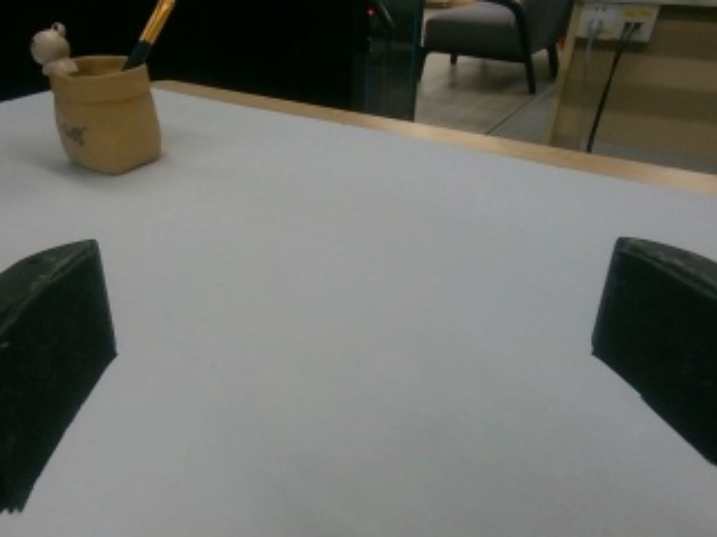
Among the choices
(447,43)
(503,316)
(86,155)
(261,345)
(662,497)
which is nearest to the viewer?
(662,497)

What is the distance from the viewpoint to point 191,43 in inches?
52.59

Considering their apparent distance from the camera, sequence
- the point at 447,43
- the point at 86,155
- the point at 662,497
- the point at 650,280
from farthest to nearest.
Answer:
1. the point at 447,43
2. the point at 86,155
3. the point at 662,497
4. the point at 650,280

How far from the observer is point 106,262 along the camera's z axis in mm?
275

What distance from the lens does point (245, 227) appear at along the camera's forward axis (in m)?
0.31

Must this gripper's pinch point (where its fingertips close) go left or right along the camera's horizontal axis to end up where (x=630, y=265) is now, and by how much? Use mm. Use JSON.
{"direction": "right", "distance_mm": 47}

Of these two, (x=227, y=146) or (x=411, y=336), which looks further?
(x=227, y=146)

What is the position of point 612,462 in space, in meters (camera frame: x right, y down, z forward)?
(0.088, 0.067, 0.176)

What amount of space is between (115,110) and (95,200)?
0.233 ft

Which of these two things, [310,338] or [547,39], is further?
[547,39]

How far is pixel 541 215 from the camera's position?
1.074 feet

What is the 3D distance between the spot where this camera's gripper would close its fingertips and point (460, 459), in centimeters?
9.3

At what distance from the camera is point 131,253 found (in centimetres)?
28.2

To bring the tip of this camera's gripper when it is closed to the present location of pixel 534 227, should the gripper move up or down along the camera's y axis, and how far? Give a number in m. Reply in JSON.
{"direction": "up", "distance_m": 0.035}

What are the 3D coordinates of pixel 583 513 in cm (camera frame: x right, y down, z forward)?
(7.1, 7.8, 16.0)

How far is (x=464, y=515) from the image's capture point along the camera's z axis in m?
0.16

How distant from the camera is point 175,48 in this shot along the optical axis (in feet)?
4.31

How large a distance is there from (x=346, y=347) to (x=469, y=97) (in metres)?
3.24

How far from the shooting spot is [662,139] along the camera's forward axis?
138.8cm

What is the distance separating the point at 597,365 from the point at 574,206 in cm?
15.6

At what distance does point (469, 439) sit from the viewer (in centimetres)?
18.2

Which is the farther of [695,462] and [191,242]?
[191,242]

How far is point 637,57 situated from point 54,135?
55.37 inches

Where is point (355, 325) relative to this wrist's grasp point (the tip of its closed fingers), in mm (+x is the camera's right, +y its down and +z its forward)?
(-1, 19, 121)

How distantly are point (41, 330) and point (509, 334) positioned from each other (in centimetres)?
20.1

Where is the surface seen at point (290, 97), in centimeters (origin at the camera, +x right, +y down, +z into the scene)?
(-21.3, -52.9, 148.9)

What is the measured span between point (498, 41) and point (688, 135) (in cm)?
204.6
